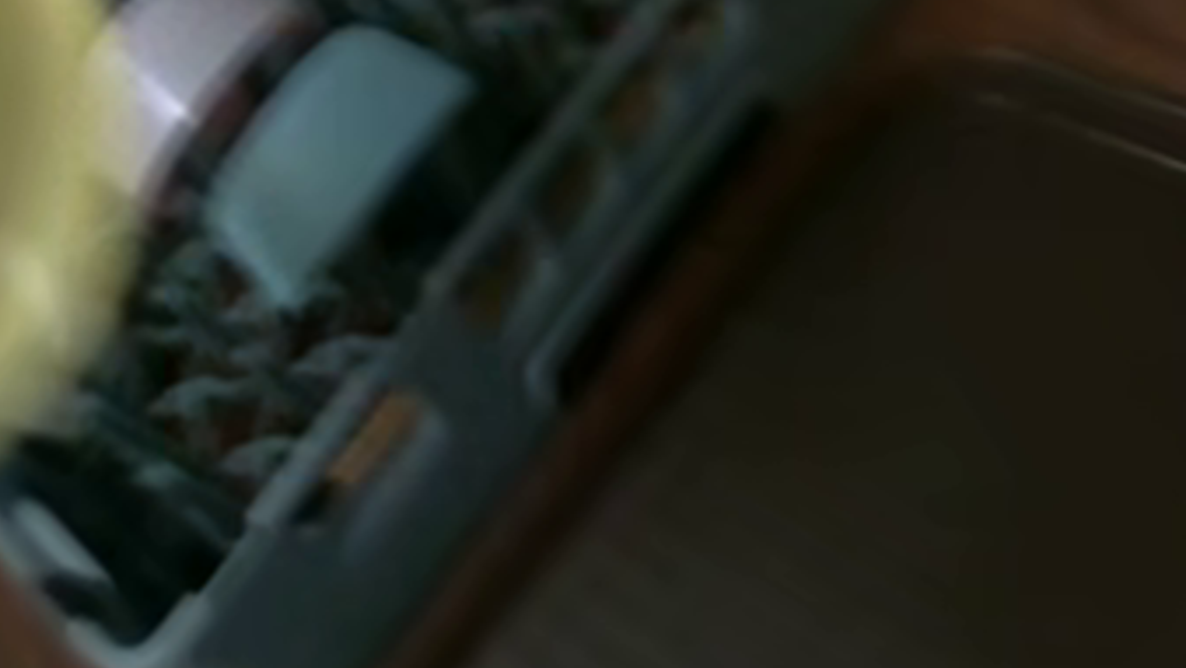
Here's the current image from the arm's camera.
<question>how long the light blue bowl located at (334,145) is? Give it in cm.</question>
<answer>Measured end to end, the light blue bowl located at (334,145) is approximately 10.1 cm.</answer>
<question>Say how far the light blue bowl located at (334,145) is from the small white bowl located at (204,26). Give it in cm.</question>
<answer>The segment joining the light blue bowl located at (334,145) and the small white bowl located at (204,26) has a length of 10.5 cm.</answer>
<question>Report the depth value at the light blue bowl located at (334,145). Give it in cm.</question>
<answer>The camera is separated from the light blue bowl located at (334,145) by 39.2 cm.</answer>
